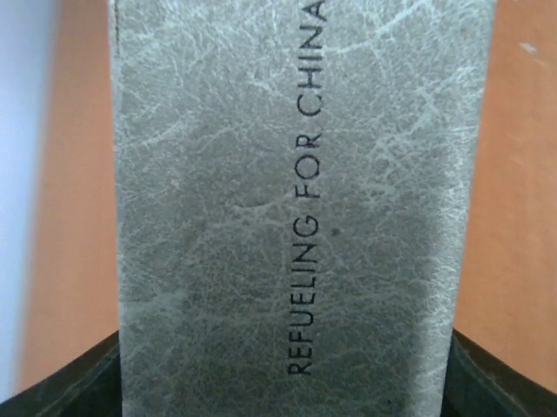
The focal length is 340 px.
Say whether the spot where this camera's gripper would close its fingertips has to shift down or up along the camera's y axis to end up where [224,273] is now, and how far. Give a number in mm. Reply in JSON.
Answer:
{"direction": "up", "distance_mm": 23}

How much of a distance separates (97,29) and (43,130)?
0.508ft

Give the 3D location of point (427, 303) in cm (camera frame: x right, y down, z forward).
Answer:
(2.9, 1.8, 6.5)

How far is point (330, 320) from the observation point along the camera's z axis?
0.065 meters

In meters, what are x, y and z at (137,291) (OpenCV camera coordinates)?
(-0.026, 0.015, 0.064)

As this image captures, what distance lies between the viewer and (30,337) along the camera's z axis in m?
0.423

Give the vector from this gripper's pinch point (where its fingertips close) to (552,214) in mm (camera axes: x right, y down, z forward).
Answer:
(130, -33, 65)

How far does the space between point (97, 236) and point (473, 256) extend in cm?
34.7

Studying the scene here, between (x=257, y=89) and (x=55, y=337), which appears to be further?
(x=55, y=337)

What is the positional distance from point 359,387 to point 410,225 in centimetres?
3.5

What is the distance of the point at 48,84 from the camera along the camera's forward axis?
0.452 m

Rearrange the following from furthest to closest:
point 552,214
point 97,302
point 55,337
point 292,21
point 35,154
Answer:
point 35,154
point 55,337
point 97,302
point 552,214
point 292,21

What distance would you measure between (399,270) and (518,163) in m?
0.148

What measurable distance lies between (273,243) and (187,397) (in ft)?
0.121

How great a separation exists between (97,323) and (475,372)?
1.222ft

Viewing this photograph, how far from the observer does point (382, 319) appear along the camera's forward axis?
0.214 ft

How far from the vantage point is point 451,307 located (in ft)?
0.216

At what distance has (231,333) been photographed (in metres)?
0.065

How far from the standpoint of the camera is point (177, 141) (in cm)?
5.9

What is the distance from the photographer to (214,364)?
2.62 inches

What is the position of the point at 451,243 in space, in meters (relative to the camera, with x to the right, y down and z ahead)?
(0.033, 0.006, 0.063)

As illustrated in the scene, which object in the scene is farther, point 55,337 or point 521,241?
point 55,337

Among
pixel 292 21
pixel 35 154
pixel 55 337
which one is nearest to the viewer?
pixel 292 21

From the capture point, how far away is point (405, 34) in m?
0.056

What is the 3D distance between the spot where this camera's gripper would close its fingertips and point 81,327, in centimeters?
35.3

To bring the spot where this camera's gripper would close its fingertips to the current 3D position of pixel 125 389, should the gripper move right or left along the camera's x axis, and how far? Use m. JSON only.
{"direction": "left", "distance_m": 0.032}

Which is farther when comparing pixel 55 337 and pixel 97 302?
pixel 55 337
